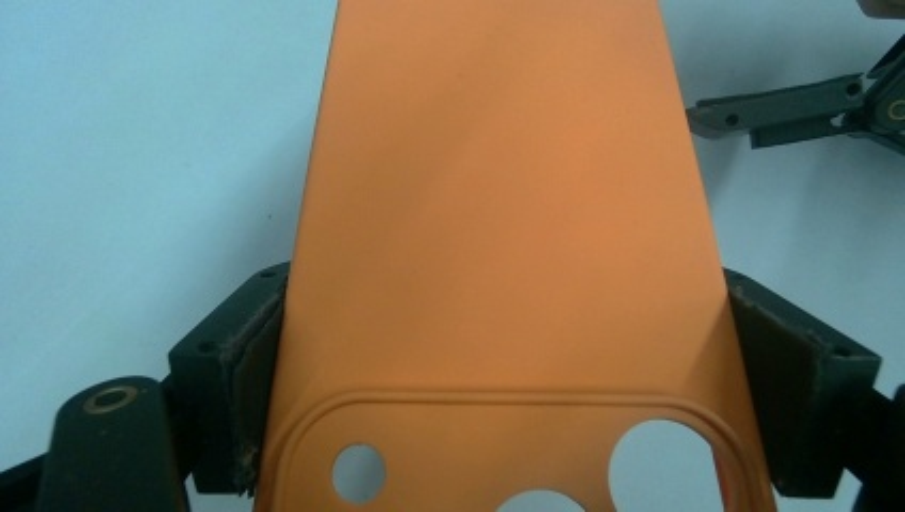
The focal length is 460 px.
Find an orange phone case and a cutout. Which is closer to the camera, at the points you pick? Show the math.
Orange phone case: at (506, 325), depth ≈ 7.7 cm
Cutout: at (660, 464), depth ≈ 15.3 cm
Compare the depths: 7.7 < 15.3
Answer: orange phone case
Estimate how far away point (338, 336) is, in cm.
7.7
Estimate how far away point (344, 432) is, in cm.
7.1
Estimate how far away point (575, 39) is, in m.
0.10
